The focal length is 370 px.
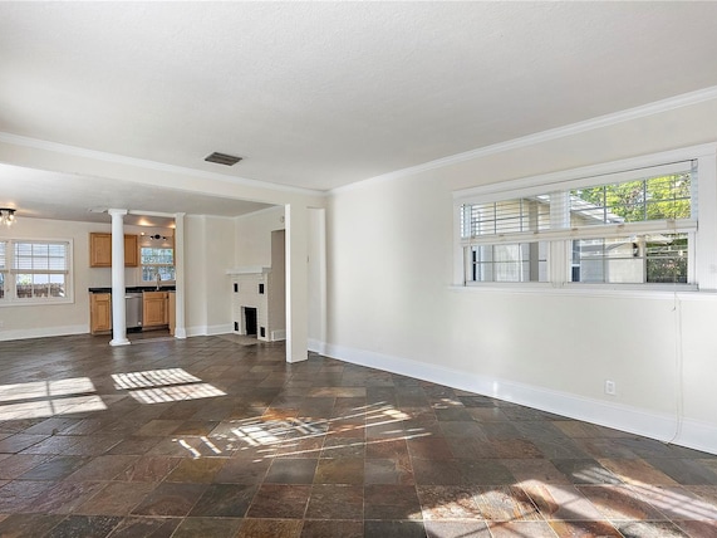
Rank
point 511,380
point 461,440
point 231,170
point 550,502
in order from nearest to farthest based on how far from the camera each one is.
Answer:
point 550,502, point 461,440, point 511,380, point 231,170

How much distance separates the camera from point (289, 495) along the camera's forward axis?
7.01ft

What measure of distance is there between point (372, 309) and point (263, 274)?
2.94 metres

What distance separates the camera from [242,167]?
432cm

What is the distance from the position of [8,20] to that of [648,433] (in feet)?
15.6

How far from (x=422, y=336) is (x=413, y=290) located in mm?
547

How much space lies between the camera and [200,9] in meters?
1.73

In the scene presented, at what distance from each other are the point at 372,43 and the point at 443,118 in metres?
1.20

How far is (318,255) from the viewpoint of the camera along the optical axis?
589 cm

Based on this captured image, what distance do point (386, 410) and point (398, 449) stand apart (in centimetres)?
76

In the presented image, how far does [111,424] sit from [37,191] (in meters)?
4.16

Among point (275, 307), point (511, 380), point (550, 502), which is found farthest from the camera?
point (275, 307)

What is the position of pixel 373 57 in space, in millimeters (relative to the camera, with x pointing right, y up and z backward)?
(86, 1218, -2148)

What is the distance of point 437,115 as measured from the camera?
117 inches

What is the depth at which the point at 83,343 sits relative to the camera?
6.97m

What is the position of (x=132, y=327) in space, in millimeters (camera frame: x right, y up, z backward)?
(-5266, -1356, -8607)

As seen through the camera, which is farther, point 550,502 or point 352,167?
point 352,167

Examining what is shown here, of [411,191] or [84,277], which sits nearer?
[411,191]

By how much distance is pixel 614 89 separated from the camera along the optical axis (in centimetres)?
261

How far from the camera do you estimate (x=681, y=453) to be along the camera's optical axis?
8.63ft

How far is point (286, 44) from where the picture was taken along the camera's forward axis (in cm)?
201

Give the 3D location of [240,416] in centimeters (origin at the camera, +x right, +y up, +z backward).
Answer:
(-106, -132, -333)

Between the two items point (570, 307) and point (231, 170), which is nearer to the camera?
point (570, 307)
